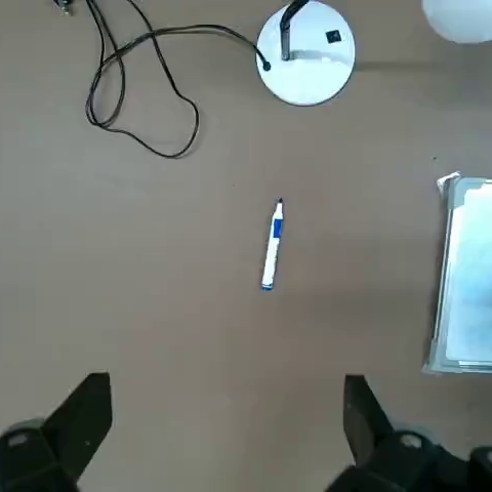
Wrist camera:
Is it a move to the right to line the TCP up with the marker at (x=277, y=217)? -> yes
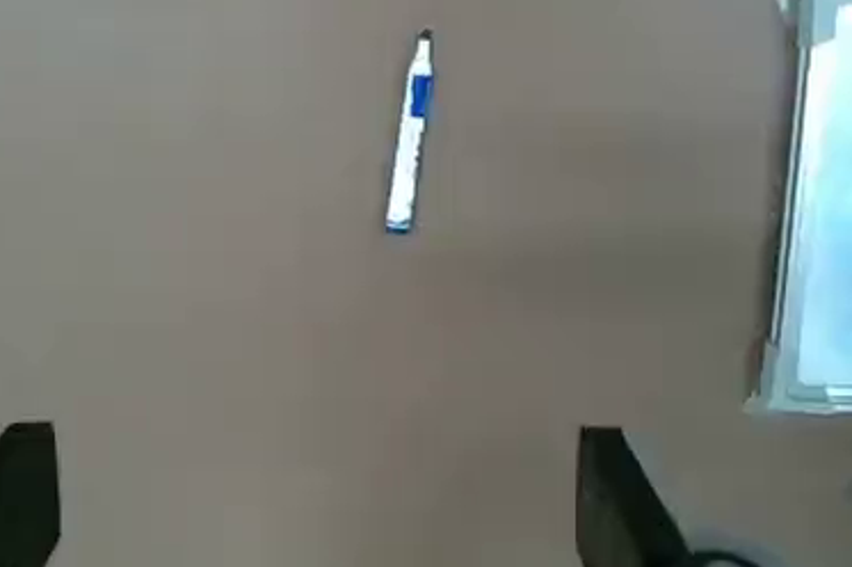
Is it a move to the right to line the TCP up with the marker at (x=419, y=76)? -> yes
